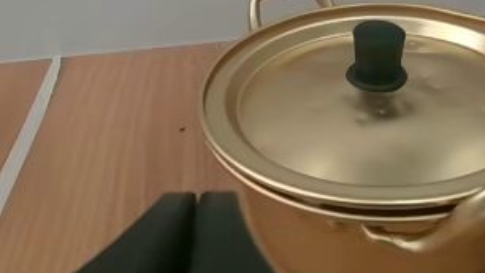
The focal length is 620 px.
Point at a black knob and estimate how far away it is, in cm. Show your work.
Pixel: (378, 42)
Edge pixels: (376, 21), (376, 91)
Size in pixels = 91 − 21 = 70 px
True size ≈ 3.1 cm
Distance = focal length × true size / size in pixels = 620 × 3.1 / 70 = 27.5 cm
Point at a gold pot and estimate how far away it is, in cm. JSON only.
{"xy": [385, 137], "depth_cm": 25.2}
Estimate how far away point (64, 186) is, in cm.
35.9
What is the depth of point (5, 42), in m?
0.491
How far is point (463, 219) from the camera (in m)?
0.207
